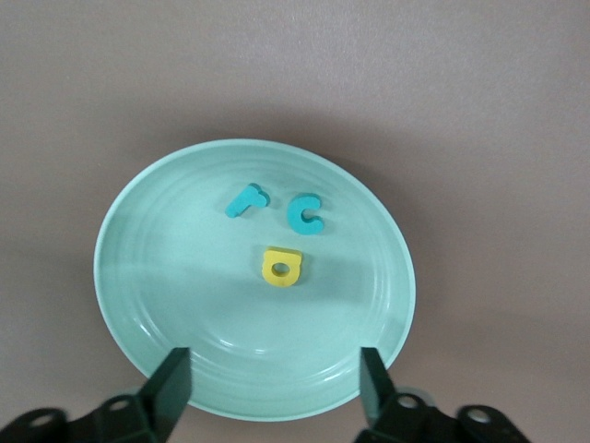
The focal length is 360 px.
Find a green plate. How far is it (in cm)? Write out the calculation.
Pixel: (175, 276)
Edge pixels: (120, 193), (390, 365)
Apparent size = √((390 - 120)² + (365 - 193)²) = 320 px
Real size ≈ 19.5 cm
Distance = focal length · real size / apparent size = 360 · 19.5 / 320 = 21.9 cm
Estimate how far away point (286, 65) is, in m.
0.197
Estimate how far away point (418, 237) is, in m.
0.228
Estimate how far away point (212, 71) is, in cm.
20.1
